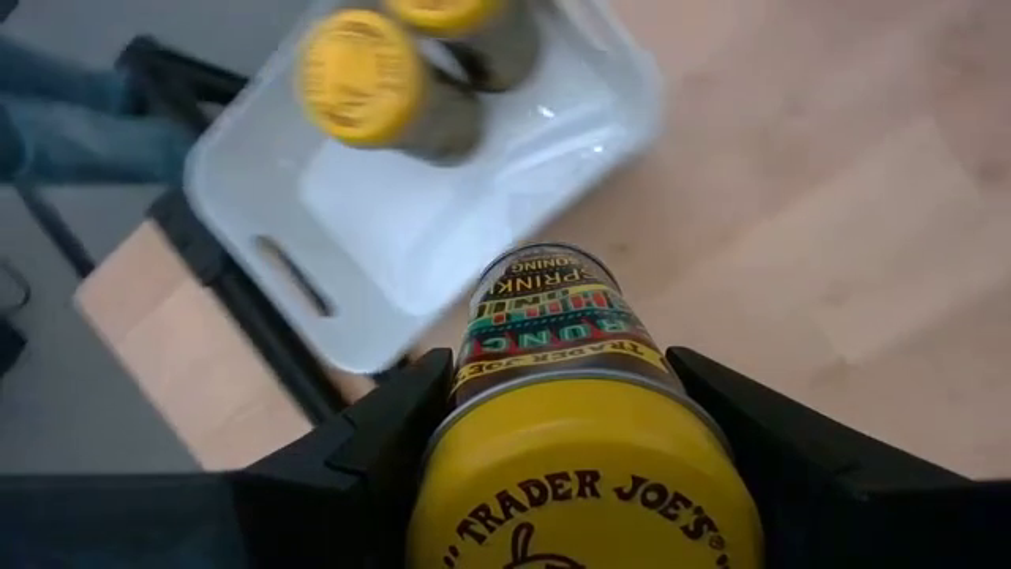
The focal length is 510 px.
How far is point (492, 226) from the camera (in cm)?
30.3
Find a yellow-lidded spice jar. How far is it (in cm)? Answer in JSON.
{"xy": [485, 29], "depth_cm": 19.2}
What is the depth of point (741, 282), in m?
0.28
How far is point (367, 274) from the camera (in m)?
0.32
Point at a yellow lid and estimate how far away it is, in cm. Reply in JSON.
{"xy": [359, 78], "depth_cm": 18.6}
